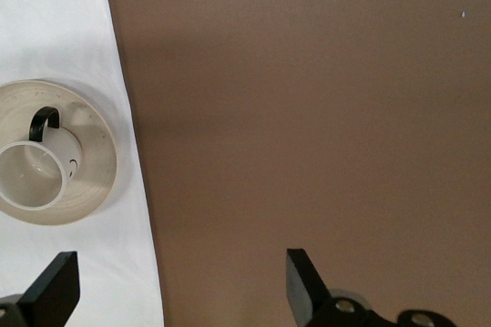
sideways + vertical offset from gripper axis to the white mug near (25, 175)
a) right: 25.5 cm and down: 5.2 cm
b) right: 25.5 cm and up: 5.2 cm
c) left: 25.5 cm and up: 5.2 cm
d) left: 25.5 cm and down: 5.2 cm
d)
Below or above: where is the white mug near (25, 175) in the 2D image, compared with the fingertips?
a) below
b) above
b)
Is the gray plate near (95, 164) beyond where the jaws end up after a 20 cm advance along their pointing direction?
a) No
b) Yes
b)
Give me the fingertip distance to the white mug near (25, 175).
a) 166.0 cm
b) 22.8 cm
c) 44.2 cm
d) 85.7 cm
c)
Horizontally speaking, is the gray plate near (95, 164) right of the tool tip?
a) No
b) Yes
a)
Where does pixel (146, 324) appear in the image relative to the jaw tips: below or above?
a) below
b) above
a)
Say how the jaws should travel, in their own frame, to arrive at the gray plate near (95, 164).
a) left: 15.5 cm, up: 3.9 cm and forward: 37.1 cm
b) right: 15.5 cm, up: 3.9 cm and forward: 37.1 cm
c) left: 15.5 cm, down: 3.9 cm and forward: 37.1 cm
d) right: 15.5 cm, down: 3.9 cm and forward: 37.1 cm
c)
